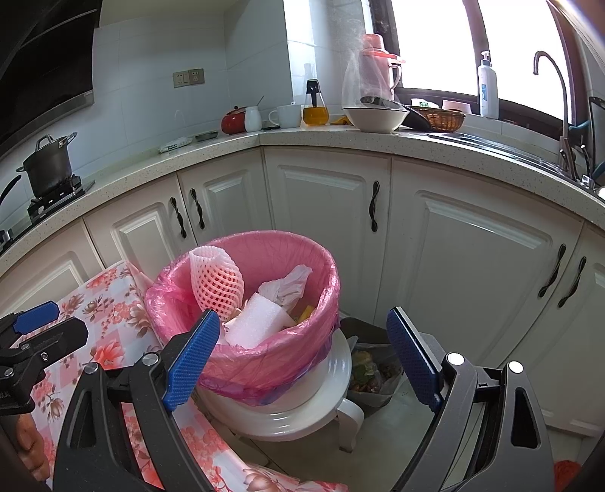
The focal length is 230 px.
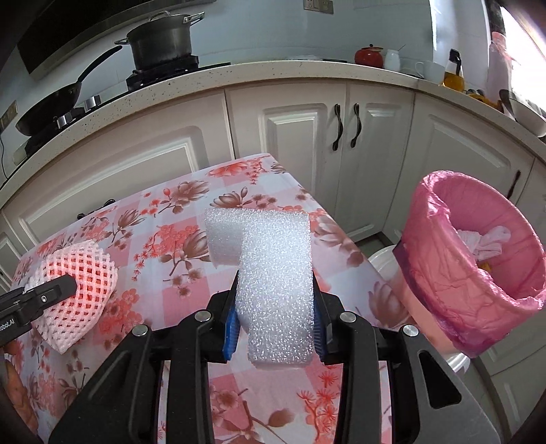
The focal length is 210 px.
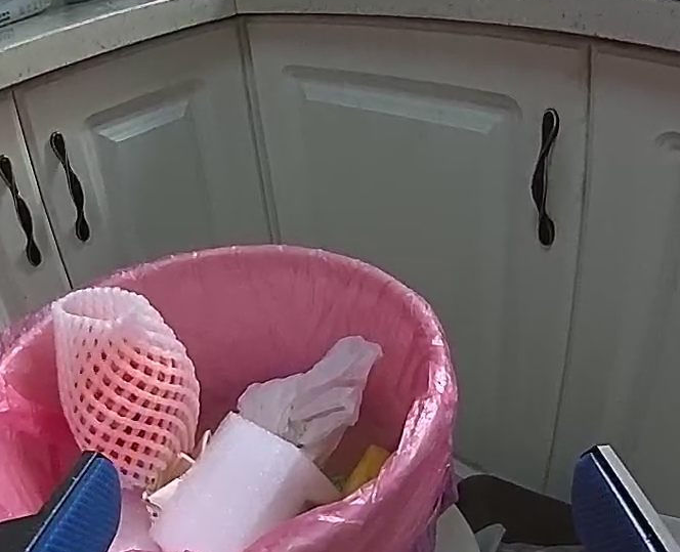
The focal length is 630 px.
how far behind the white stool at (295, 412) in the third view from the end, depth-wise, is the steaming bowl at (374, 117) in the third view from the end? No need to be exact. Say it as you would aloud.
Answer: nine centimetres
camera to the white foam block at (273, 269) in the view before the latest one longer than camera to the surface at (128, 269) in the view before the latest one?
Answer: no
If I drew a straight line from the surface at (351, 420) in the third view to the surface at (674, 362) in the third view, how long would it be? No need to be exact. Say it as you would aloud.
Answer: thirty-four centimetres
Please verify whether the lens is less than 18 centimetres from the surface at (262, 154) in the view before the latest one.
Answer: no
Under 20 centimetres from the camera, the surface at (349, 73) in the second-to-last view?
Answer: no
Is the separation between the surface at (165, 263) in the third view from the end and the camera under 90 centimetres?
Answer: yes
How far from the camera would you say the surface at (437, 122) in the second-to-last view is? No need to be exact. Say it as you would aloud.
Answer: forty-five centimetres
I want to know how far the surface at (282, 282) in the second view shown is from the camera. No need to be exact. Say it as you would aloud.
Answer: nine centimetres
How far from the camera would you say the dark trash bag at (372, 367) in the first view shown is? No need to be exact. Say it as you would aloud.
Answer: sixty-seven centimetres
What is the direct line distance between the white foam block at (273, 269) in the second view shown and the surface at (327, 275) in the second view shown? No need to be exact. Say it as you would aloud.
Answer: thirteen centimetres
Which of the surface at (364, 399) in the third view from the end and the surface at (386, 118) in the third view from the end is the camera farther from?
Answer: the surface at (364, 399) in the third view from the end
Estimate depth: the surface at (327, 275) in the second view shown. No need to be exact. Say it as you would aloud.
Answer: twenty-one centimetres
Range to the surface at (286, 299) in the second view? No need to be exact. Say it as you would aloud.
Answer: nine centimetres
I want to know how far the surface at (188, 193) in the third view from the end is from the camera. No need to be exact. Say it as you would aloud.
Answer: sixty centimetres
